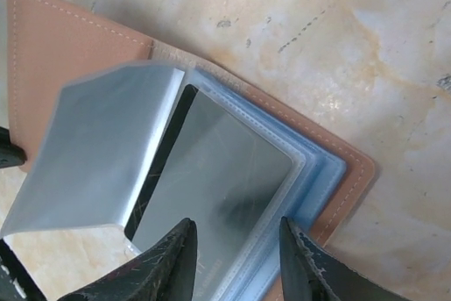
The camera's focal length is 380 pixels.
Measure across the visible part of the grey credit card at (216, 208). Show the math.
Physical size ≈ 5.0 cm
Endpoints: (156, 172), (251, 229)
Apparent size = √((251 − 156)² + (229 − 172)²) = 111 px
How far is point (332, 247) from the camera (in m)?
0.152
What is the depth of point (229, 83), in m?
0.153
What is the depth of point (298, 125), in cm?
14.5
